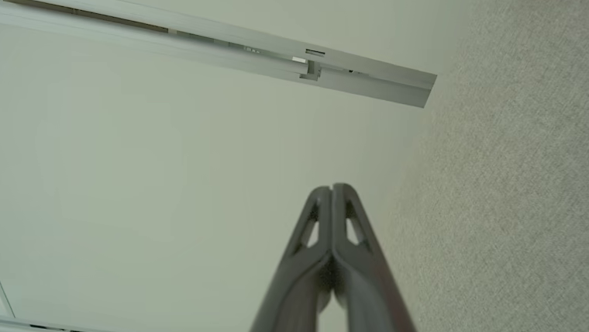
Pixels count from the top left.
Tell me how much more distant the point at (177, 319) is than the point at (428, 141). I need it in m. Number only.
0.841

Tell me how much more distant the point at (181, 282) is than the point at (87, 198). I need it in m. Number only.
0.161

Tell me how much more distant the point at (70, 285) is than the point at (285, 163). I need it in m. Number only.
0.306

